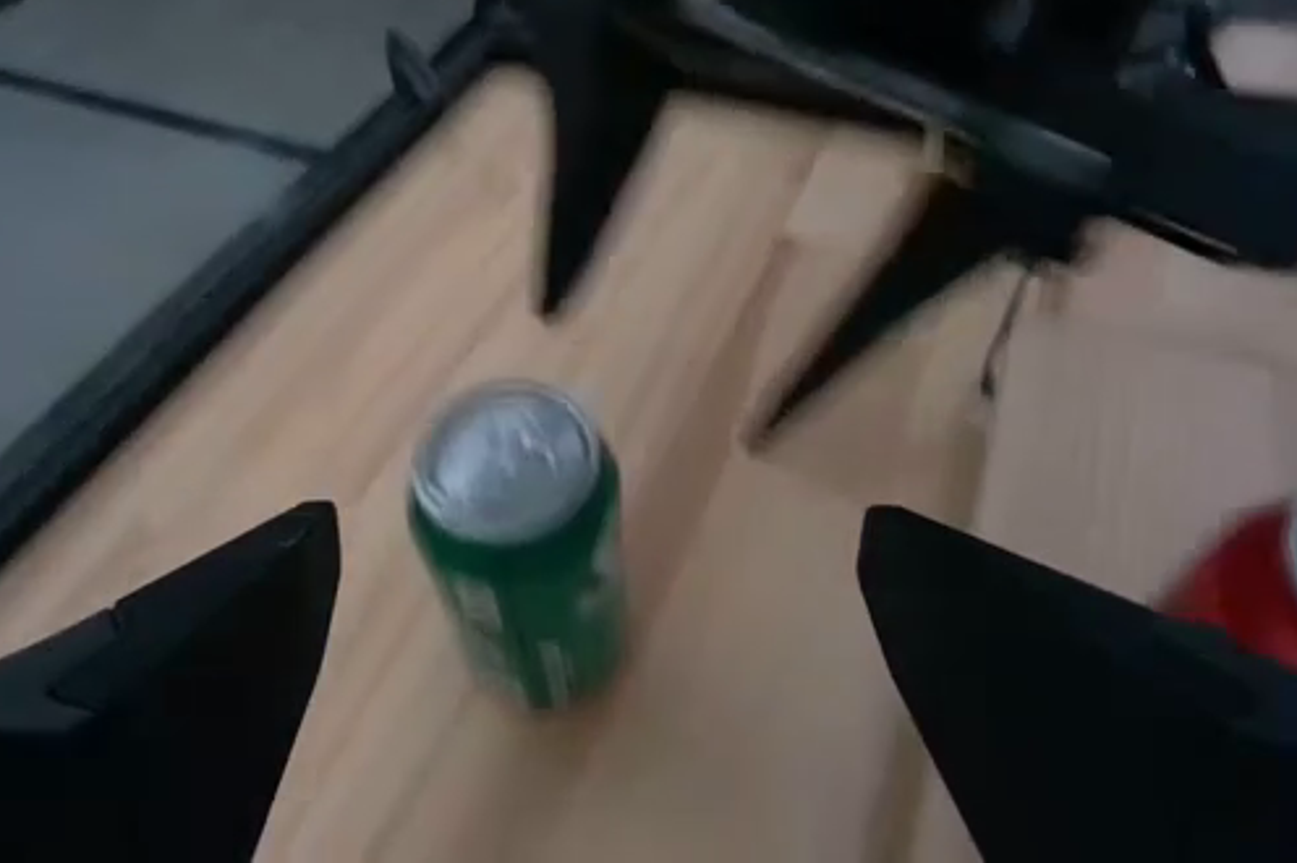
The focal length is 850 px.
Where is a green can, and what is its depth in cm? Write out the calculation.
Position in the image: (516, 469)
Endpoints: (423, 550), (616, 540)
Span in pixels = √((616 - 423)² + (550 - 540)²) = 193 px
Real span ≈ 5.8 cm
Depth = focal length × real span / span in pixels = 850 × 5.8 / 193 = 25.5 cm
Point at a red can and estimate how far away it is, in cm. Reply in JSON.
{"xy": [1272, 587], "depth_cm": 15.7}
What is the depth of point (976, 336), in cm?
41.2
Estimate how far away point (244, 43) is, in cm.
247.5
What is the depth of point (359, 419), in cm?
42.1
